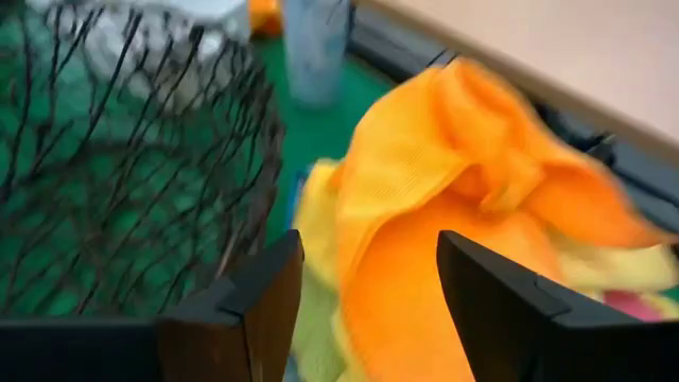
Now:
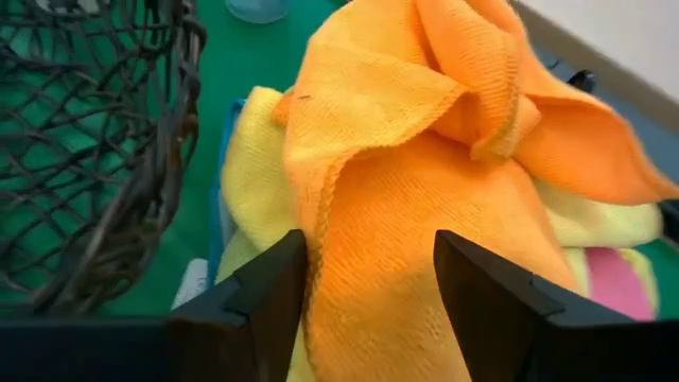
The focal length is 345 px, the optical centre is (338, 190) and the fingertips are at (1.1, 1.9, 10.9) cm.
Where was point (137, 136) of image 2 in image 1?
[225, 197]
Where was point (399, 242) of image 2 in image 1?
[423, 280]
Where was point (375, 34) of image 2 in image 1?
[404, 122]
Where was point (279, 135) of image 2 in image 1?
[333, 200]
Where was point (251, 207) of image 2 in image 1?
[313, 249]
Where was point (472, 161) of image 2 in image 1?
[482, 215]
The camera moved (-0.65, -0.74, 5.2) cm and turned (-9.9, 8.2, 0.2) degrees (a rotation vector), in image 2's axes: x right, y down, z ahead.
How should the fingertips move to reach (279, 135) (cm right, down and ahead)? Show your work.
In image 1: (333, 200)
Lens distortion: small
With the camera's turn undone = (333, 200) rotated by (9.9, -8.2, -0.2) degrees = (283, 140)
Shift in y = 140 − 135 = 5 px, too small to triangulate
Depth by eye ≈ 15.8 cm
Right of the camera = (x − centre x) × depth ÷ focal length = (279 − 338) × 15.8 ÷ 345 = -2.7 cm
Down from the camera = (y − centre y) × depth ÷ focal length = (135 − 190) × 15.8 ÷ 345 = -2.5 cm
Offset = (right, down, depth) − fingertips = (-2.7, -2.5, 15.8) − (1.1, 1.9, 10.9) = (-3.8, -4.4, 4.9) cm
Is that point where the fingertips would close? no
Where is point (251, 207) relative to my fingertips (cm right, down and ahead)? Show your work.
In image 1: (313, 249)
Lens distortion: small
With the camera's turn undone = (313, 249) rotated by (9.9, -8.2, -0.2) degrees = (263, 189)
Shift in y = 189 − 207 = -18 px
Pixels from centre = 189 − 190 = -1 px
Depth = (focal length × move down − pixels from centre × move ahead) ÷ shift = (345 × (-0.74) − (-1) × 5.2) ÷ (-18) = (-255.3 − (-5.2)) ÷ (-18) = -250.1 ÷ (-18) = 13.9 cm
Right of the camera = (x − centre x) × depth ÷ focal length = (251 − 338) × 13.9 ÷ 345 = -3.5 cm
Down from the camera = (y − centre y) × depth ÷ focal length = (207 − 190) × 13.9 ÷ 345 = 0.7 cm
Offset = (right, down, depth) − fingertips = (-3.5, 0.7, 13.9) − (1.1, 1.9, 10.9) = (-4.6, -1.2, 3.0) cm
Is that point where the fingertips would close? no
